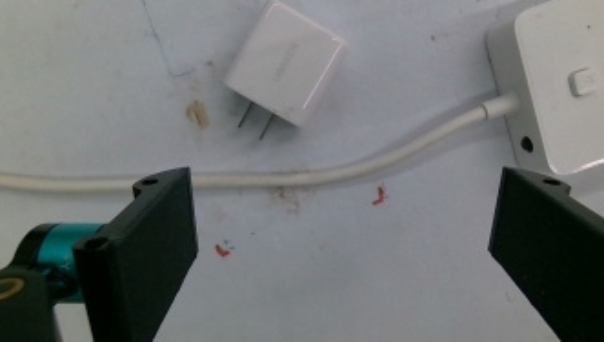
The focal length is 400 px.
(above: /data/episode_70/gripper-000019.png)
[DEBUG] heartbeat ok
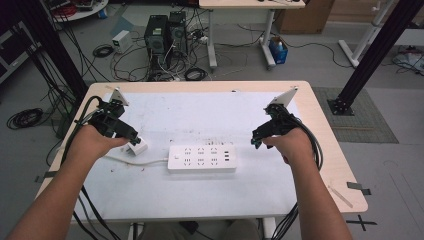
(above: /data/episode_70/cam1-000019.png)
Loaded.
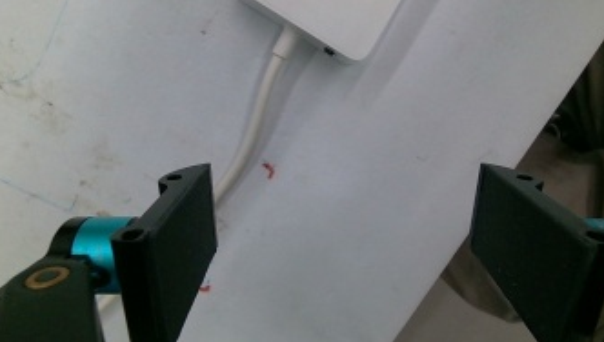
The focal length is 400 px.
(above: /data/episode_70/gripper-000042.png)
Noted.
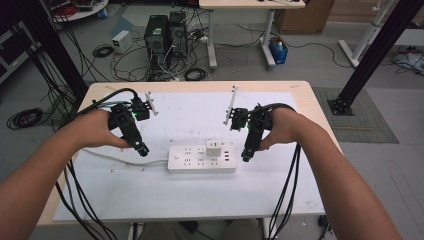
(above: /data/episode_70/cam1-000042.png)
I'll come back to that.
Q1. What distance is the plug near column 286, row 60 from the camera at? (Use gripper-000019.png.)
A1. approximately 7.7 inches

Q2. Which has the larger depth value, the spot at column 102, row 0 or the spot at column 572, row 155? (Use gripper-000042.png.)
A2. the spot at column 572, row 155

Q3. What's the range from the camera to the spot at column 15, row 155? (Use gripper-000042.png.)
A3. approximately 9.9 inches

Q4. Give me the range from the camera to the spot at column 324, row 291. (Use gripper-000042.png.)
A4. approximately 11.0 inches

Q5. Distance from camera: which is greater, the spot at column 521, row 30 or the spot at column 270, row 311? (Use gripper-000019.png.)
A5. the spot at column 270, row 311

